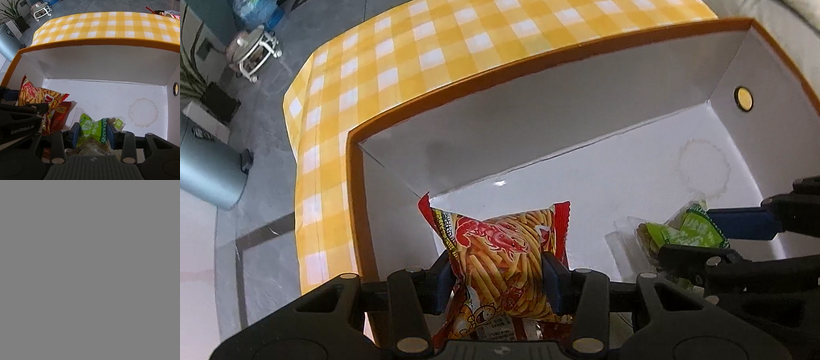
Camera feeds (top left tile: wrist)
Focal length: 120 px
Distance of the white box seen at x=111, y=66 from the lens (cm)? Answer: 20.4 centimeters.
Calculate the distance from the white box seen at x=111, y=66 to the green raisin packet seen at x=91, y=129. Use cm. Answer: 11.6 centimeters.
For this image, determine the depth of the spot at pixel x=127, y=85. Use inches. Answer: 9.4 inches.
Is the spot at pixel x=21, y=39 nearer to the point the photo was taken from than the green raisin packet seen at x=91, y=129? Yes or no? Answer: No.
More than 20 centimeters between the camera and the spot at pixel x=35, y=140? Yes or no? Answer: No.
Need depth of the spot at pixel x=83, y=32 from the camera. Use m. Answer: 0.354 meters.
